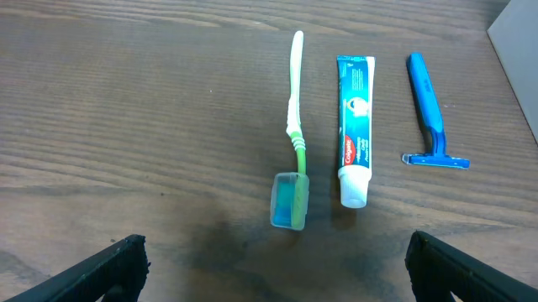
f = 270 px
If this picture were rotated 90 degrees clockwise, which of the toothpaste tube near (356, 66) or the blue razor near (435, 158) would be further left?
the blue razor
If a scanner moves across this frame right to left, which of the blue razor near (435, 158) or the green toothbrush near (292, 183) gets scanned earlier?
the blue razor
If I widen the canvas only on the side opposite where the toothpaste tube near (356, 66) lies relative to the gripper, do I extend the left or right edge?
left
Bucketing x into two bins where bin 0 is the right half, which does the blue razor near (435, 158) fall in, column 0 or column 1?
column 0
